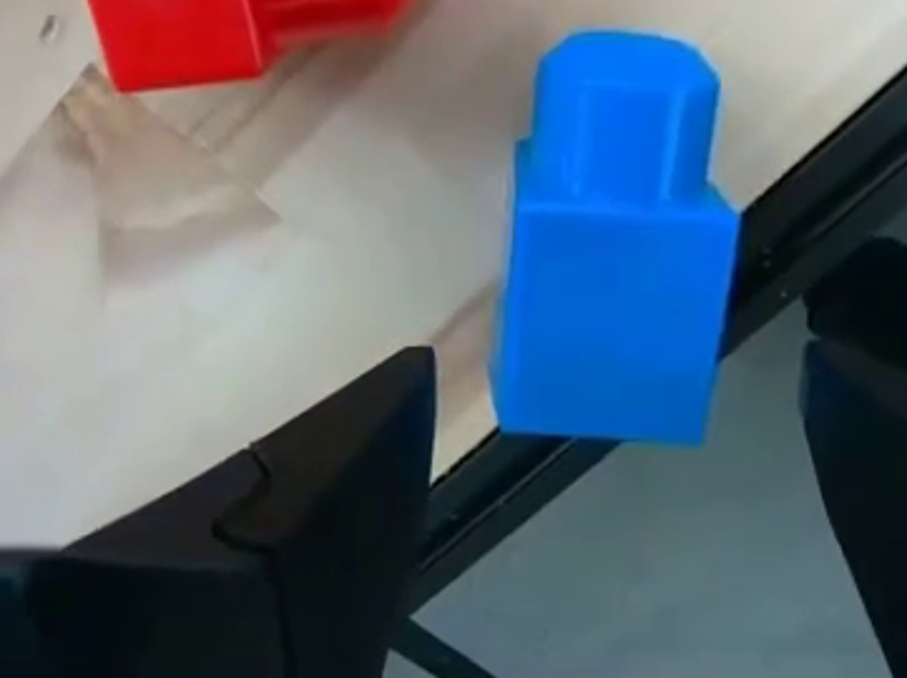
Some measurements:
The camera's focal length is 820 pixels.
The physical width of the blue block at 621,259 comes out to 3 centimetres.
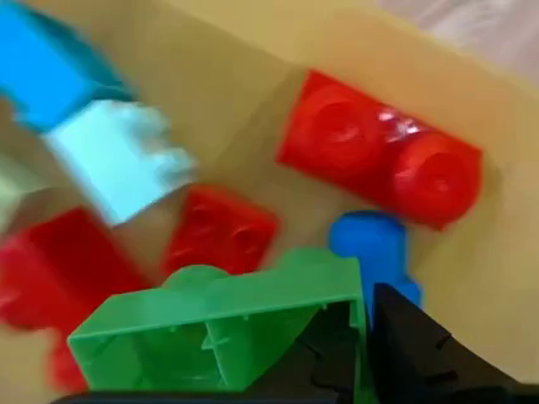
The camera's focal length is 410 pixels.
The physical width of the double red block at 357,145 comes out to 3 centimetres.
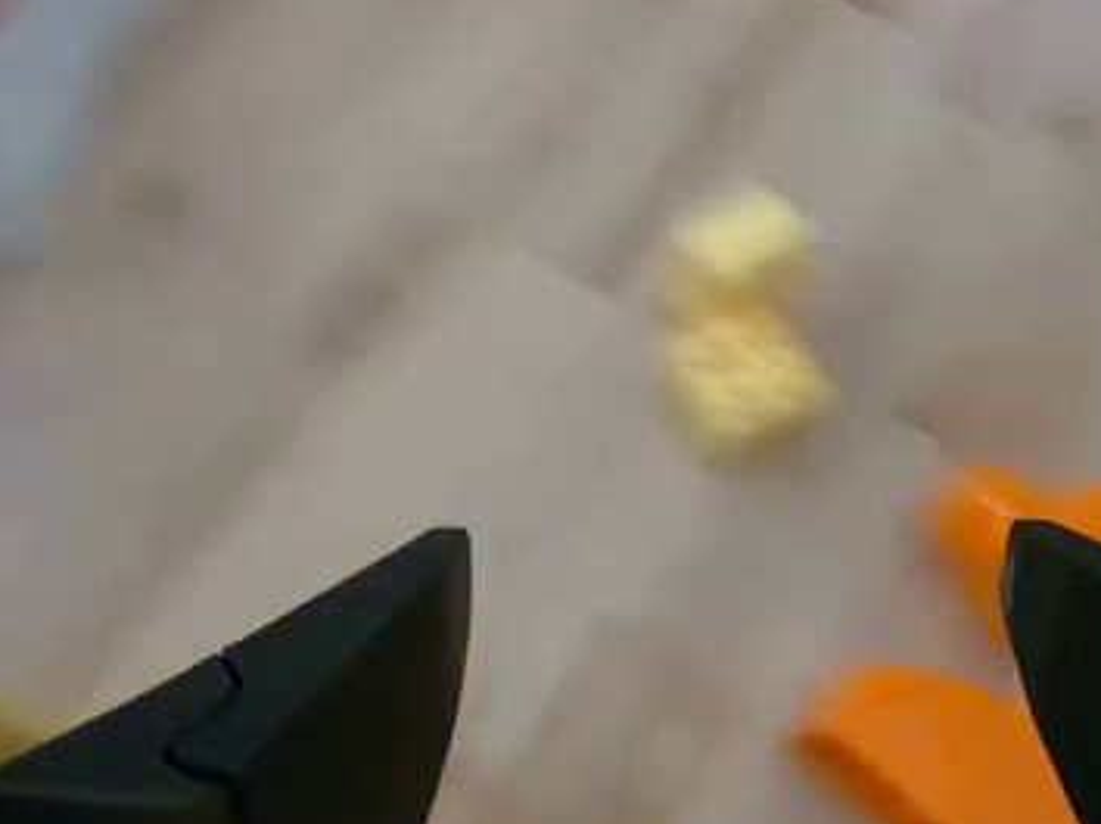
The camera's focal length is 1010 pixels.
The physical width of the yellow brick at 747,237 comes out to 4 centimetres.
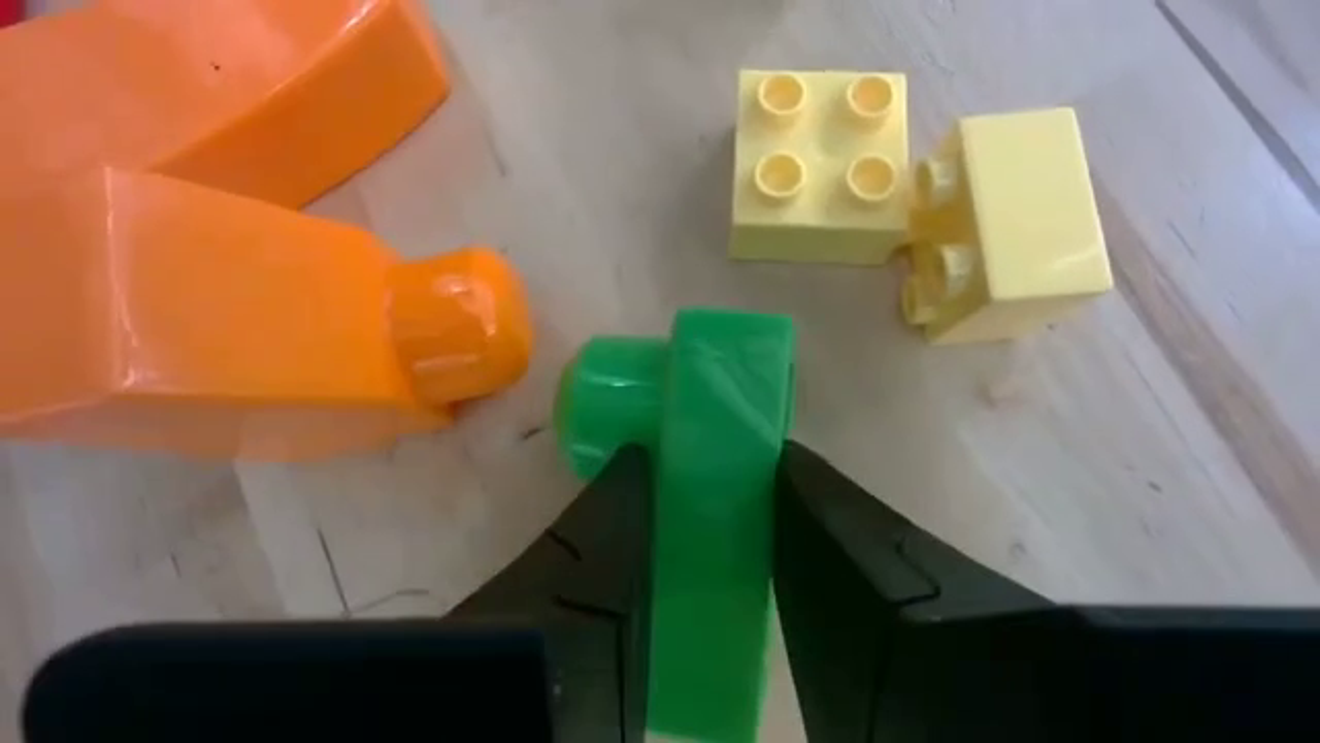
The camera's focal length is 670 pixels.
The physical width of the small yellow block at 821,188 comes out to 3 centimetres.
